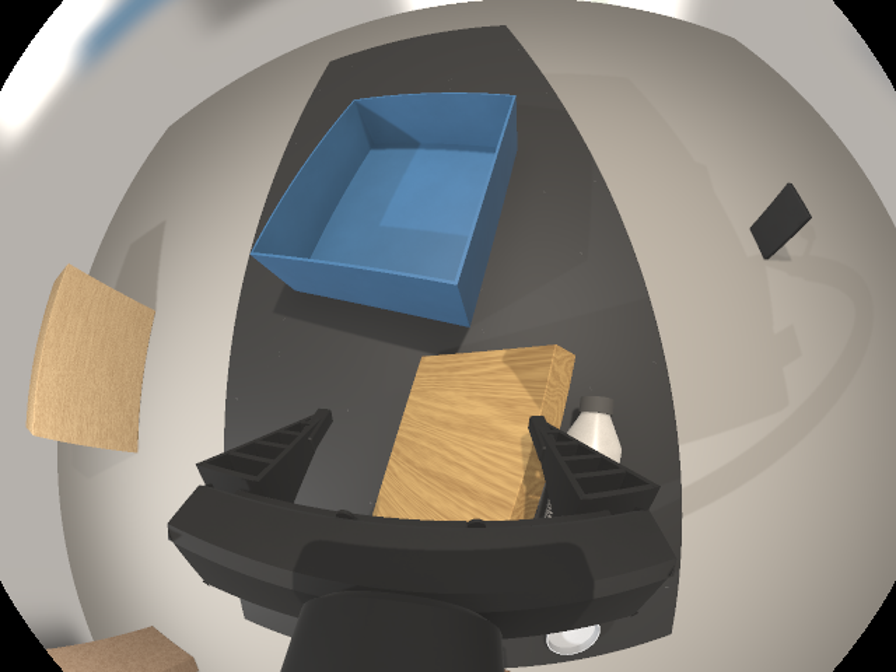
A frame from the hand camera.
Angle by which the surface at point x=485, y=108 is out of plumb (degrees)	0
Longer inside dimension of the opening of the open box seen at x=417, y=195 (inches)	10.4
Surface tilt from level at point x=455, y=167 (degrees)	0
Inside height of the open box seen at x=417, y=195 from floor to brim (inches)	3.5
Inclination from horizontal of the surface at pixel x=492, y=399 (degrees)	50
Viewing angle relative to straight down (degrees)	21
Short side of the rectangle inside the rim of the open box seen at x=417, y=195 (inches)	8.7
